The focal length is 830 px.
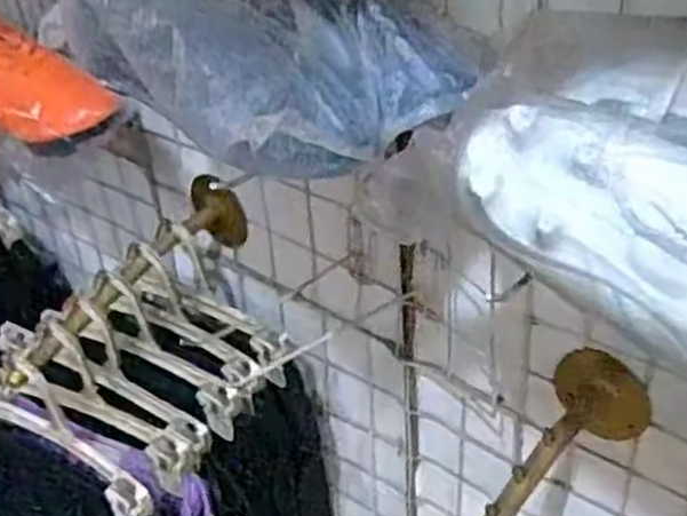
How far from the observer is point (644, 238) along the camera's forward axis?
1.034 ft

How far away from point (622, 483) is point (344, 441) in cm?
32.3

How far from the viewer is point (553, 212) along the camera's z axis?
1.082 ft

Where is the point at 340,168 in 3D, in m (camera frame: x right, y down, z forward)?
(0.000, -0.044, 0.428)

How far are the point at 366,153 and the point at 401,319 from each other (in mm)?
278

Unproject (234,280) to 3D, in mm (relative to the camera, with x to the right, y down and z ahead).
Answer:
(-109, 25, 866)

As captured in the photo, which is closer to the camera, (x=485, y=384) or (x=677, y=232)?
(x=677, y=232)

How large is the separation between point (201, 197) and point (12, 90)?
7.54 inches

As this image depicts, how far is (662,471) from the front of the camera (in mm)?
582

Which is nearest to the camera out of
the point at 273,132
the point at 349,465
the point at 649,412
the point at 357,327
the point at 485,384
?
the point at 273,132

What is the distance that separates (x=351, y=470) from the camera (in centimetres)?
87.8

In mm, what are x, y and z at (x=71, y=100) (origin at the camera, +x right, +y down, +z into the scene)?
(-214, -123, 693)

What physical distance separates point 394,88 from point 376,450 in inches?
18.54

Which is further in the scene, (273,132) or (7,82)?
(7,82)

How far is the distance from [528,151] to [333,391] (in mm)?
525

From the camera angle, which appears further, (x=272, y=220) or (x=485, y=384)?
(x=272, y=220)

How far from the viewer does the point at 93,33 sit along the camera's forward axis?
476mm

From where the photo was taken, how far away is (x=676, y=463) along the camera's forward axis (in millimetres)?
571

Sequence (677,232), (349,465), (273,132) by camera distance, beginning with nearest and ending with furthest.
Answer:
(677,232) < (273,132) < (349,465)

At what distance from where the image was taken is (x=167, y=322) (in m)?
0.792

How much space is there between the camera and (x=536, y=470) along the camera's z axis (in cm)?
53.9

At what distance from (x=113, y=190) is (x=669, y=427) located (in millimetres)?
654

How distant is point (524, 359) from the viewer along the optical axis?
2.062 feet
